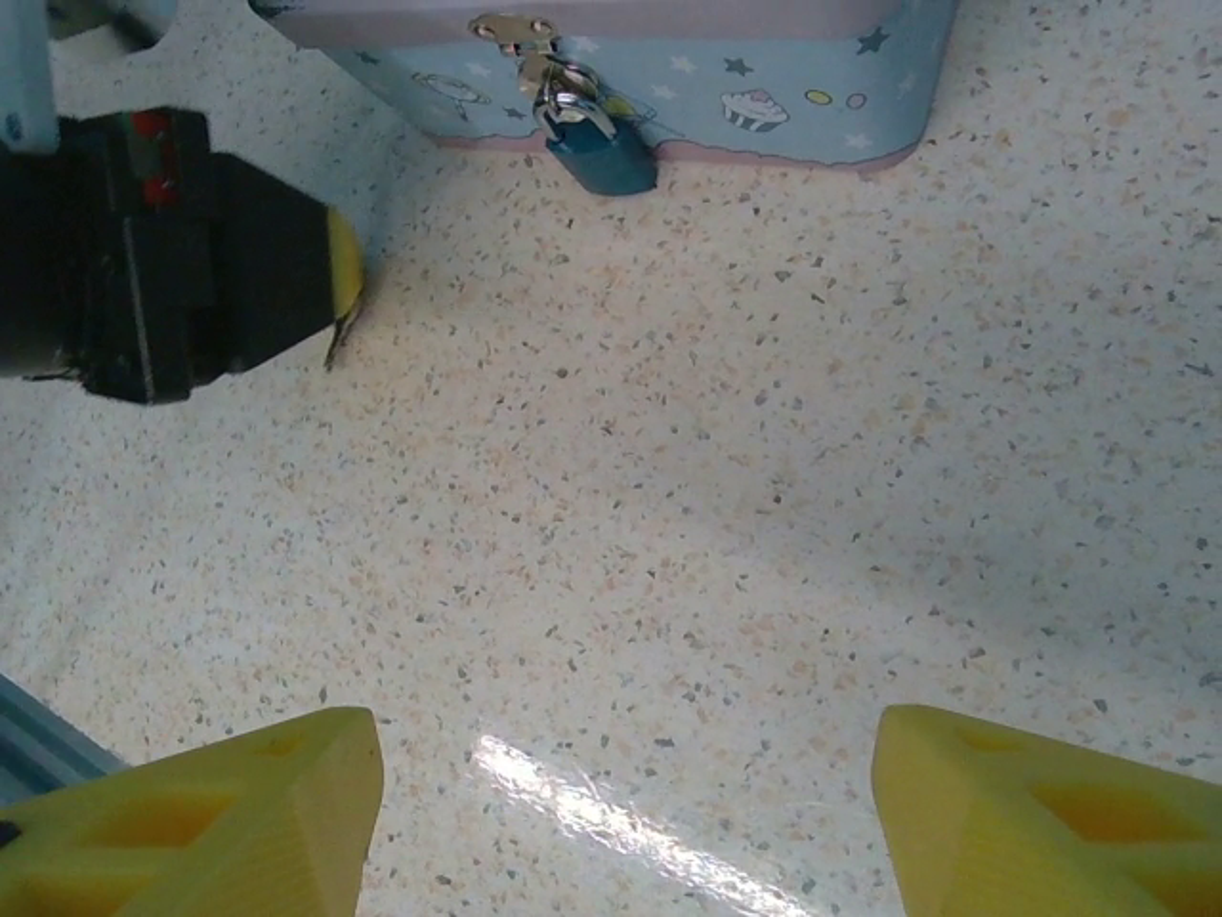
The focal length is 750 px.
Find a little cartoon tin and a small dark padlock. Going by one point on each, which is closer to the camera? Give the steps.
Little cartoon tin: pixel (722, 81), depth ≈ 17.3 cm
Small dark padlock: pixel (600, 148), depth ≈ 20.3 cm
Depths: 17.3 < 20.3
Closer to the camera: little cartoon tin
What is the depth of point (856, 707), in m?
0.182
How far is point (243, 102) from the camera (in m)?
0.314
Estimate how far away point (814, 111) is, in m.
0.174
